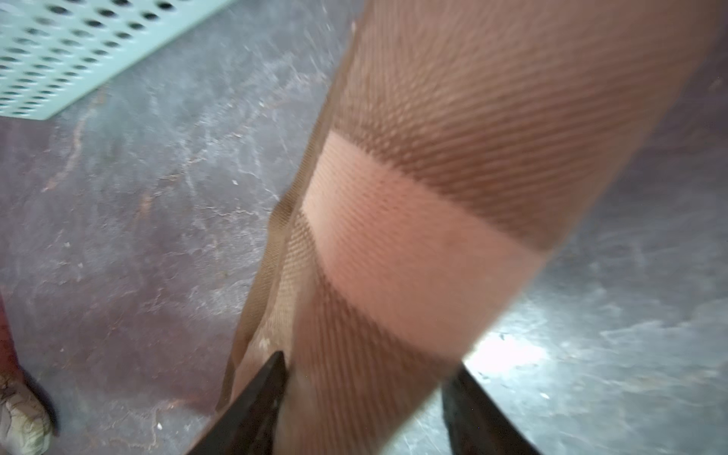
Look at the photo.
To be in line with the mint-green basket near (69, 43), the fingertips should slide 19 centimetres left.
In the wrist camera image, the vertical offset of the mint-green basket near (69, 43) from the gripper's pointing line is 11 centimetres up.
Only counting the approach direction, the mint-green basket near (69, 43) is forward of the fingertip plane by 14 centimetres.
